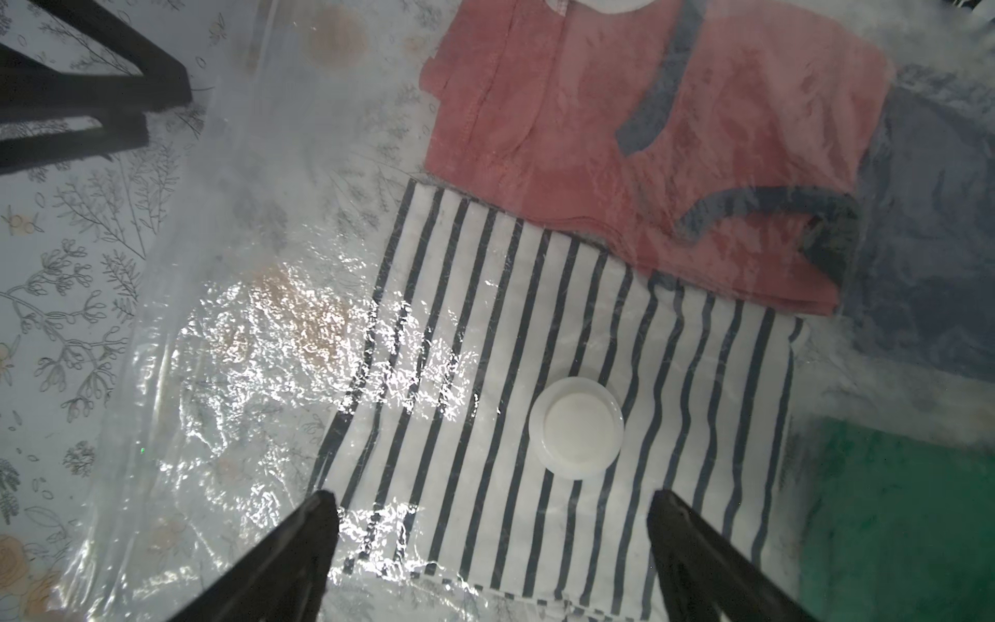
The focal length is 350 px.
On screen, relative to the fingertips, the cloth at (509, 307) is higher.
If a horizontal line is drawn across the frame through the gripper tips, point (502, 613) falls below it.
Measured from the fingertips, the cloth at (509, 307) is 5.3 inches away.
